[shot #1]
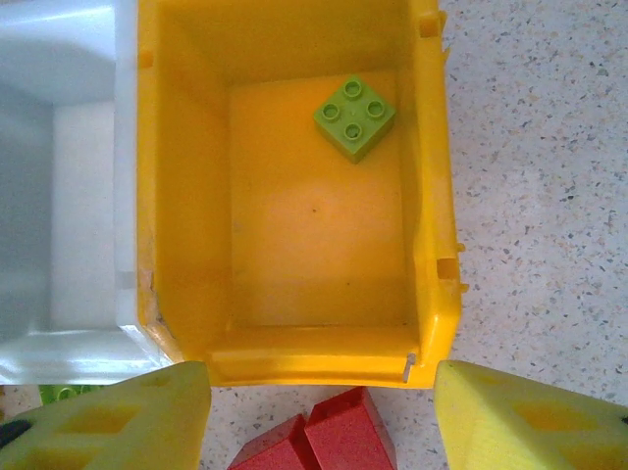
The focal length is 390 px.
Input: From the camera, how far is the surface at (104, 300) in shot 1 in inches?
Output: 9.2
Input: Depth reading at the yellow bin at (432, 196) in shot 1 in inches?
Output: 5.4
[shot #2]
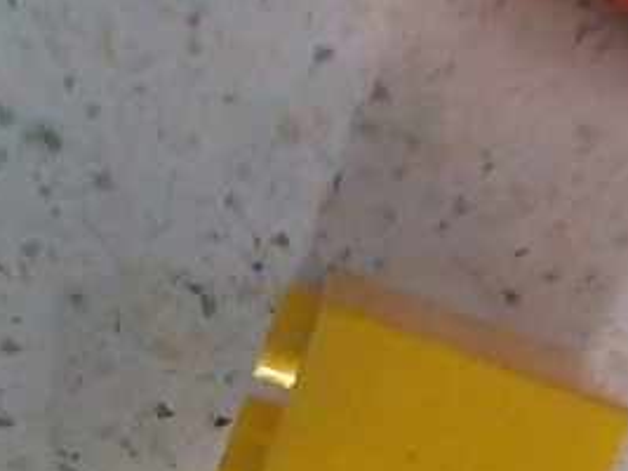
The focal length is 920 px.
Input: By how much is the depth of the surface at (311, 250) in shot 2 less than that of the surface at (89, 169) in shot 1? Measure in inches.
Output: 4.3
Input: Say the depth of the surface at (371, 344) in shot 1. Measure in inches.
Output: 6.8
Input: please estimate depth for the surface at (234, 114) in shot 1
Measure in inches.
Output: 9.0
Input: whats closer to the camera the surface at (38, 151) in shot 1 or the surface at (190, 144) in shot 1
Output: surface at (190, 144) in shot 1
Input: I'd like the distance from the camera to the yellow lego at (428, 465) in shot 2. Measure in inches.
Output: 4.0
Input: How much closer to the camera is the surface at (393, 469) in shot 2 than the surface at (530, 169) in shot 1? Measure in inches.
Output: 4.0
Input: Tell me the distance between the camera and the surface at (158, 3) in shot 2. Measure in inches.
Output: 5.1
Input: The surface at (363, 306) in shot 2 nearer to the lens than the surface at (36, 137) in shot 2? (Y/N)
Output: Y.
